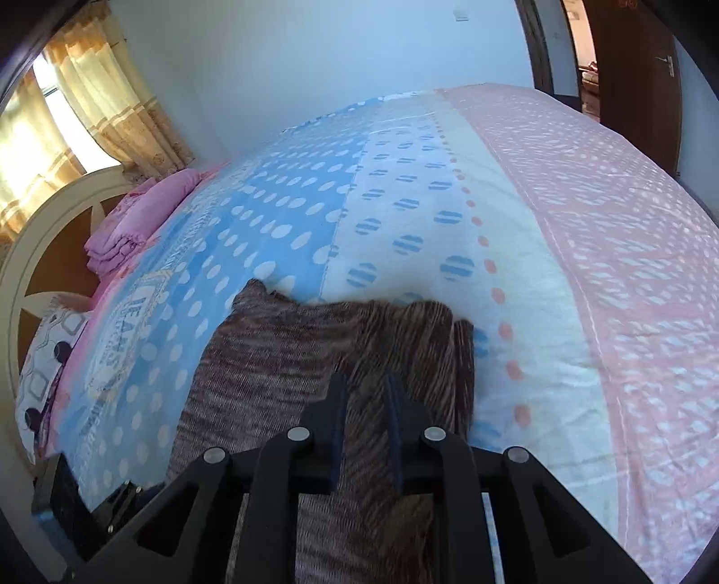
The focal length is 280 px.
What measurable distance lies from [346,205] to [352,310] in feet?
0.661

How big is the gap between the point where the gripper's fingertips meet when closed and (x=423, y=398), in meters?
0.049

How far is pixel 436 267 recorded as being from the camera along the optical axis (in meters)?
0.238

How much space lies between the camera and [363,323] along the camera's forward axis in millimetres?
199

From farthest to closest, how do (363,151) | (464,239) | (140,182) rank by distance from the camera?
(140,182)
(363,151)
(464,239)

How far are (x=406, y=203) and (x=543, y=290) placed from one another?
0.193 m

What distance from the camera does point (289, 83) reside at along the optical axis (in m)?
1.438

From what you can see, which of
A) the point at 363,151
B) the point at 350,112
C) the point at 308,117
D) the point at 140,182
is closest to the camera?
the point at 363,151

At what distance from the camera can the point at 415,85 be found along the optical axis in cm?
139.8

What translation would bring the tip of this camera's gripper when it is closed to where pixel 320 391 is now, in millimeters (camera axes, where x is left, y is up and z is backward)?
(29, -19, -52)

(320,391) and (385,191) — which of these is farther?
(385,191)

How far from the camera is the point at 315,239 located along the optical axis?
0.329m

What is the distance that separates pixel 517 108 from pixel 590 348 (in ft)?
2.173

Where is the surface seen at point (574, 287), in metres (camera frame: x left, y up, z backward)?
(-0.174, 0.018, -0.177)

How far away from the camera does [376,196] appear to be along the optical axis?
1.144ft

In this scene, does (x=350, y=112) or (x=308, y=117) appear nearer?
(x=350, y=112)

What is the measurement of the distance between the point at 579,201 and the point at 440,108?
1.804ft

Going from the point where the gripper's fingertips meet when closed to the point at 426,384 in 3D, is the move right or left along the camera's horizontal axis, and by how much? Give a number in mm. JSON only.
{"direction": "right", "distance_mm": 39}

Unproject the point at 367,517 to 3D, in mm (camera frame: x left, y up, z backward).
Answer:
(-3, -109, -114)

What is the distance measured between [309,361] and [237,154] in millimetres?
2409

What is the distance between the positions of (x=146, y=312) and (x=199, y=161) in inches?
68.44

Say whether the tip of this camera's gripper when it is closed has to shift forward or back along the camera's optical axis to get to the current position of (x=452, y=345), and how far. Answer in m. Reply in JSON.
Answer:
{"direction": "forward", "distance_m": 0.043}

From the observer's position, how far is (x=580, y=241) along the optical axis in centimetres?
19.9

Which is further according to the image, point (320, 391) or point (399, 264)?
point (399, 264)

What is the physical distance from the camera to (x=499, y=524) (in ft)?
0.159

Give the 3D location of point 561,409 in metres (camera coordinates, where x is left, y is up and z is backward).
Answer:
(-0.126, -0.063, -0.133)

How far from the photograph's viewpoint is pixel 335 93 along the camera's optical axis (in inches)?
58.92
